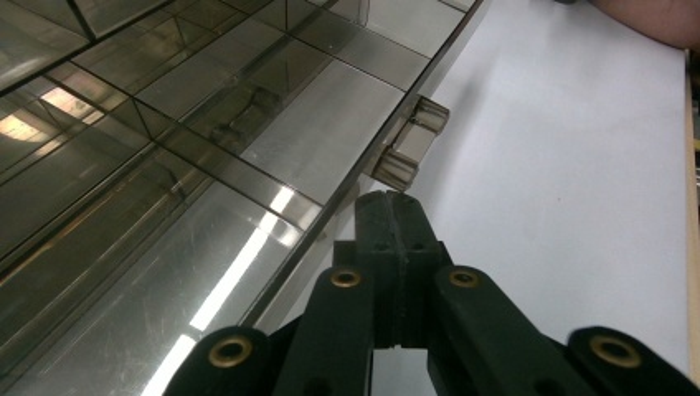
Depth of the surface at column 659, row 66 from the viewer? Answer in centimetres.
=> 23.0 centimetres
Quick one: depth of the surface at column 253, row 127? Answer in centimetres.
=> 16.2 centimetres
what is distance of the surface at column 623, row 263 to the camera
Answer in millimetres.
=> 149 millimetres
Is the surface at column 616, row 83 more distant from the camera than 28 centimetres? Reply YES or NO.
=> NO
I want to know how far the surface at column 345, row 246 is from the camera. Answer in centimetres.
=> 8.5 centimetres
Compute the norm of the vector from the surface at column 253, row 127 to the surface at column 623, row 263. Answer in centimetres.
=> 16.9 centimetres
